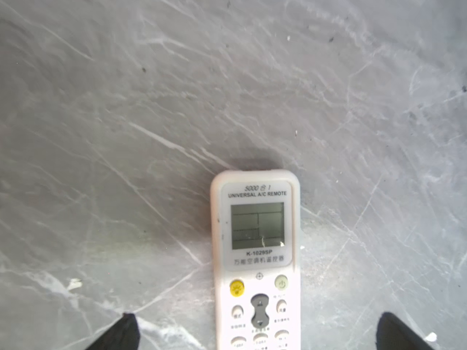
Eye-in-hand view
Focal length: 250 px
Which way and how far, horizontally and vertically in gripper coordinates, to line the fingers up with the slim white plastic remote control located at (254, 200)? left by 1 millimetre, up by 22 millimetres
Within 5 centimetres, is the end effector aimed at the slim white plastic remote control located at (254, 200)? yes
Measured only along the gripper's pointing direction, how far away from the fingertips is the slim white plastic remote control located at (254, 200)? 55 millimetres
